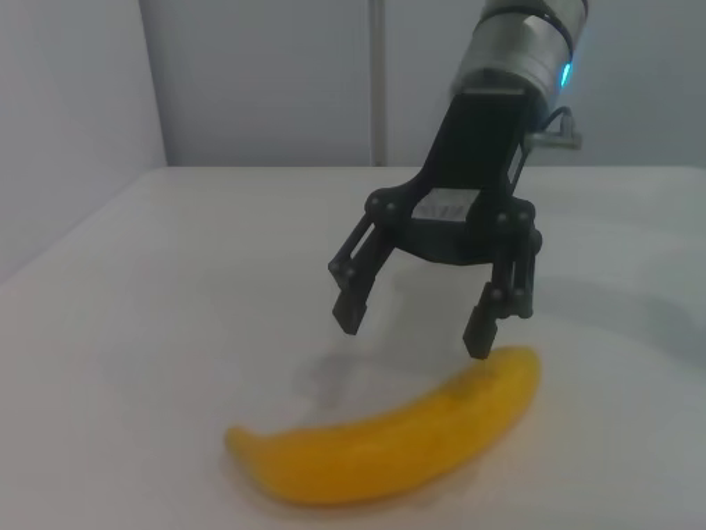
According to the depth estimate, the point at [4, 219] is 67.2 centimeters from the camera.
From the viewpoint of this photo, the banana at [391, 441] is 40.4 centimeters away.
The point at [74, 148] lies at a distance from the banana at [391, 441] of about 49.4 centimeters.
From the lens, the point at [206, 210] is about 80.0 centimeters away.
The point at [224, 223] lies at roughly 76.5 centimeters from the camera.
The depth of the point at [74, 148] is 76.9 centimeters.
